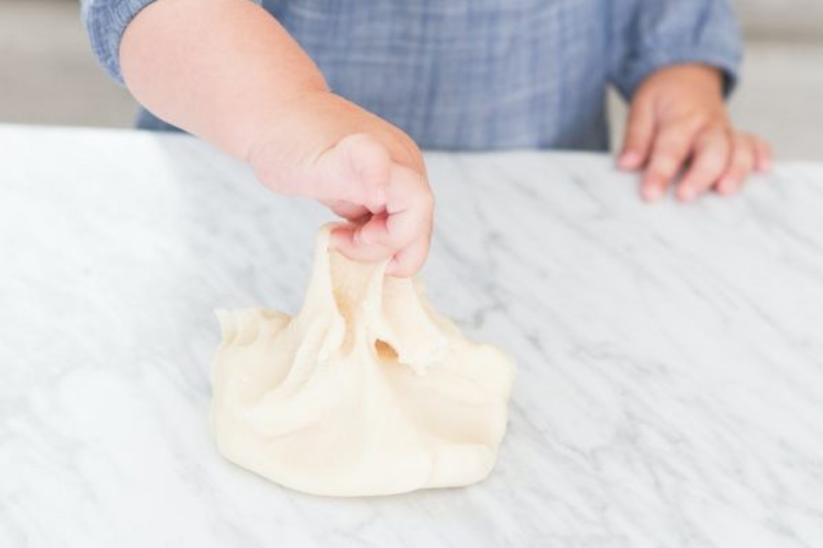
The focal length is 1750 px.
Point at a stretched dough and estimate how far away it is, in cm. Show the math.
Location: (358, 388)
Edges: (212, 369), (504, 408)
Size in the image = √((504 − 212)² + (408 − 369)²) = 295 px
Real size ≈ 12.5 cm
Distance from the camera = focal length × real size / size in the image = 1750 × 12.5 / 295 = 74.2 cm
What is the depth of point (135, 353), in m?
0.78
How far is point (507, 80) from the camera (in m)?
1.04
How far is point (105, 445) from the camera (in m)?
0.73
